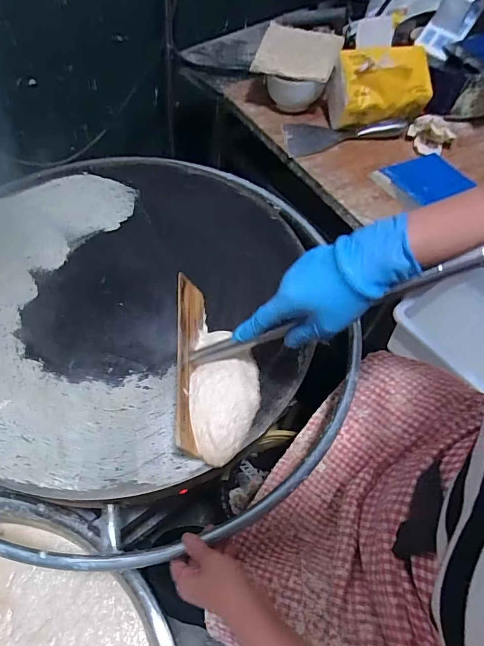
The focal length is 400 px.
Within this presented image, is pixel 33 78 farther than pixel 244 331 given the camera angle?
Yes

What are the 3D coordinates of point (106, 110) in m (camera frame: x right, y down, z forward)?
(-0.363, -0.514, 1.134)

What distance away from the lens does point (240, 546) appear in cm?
45.8

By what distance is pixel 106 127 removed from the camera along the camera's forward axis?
1150 millimetres

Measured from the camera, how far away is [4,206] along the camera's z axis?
0.651m

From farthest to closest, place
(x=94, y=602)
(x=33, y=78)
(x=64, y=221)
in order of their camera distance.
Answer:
1. (x=33, y=78)
2. (x=64, y=221)
3. (x=94, y=602)

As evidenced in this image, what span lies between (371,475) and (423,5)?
1049 mm

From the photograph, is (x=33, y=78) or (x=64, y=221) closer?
(x=64, y=221)

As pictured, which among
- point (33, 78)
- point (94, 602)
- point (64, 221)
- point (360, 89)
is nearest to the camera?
point (94, 602)

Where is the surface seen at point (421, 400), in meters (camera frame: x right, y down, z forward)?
(0.236, 0.117, 0.566)

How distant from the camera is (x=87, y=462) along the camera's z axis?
1.355 feet

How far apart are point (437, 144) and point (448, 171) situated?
0.079 metres

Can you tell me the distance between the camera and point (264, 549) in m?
0.464

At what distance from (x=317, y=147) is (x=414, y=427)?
1.761 ft

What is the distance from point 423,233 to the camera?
36.9cm

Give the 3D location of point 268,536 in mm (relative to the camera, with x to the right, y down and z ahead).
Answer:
(33, 284, 481)

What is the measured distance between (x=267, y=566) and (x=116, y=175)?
0.654 m

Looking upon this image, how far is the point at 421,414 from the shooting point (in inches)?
21.64

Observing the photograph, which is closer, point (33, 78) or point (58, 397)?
point (58, 397)

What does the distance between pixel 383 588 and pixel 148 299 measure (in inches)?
17.51

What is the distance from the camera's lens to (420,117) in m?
0.841

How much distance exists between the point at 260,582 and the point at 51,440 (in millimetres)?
299

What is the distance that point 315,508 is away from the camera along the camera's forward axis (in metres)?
0.534
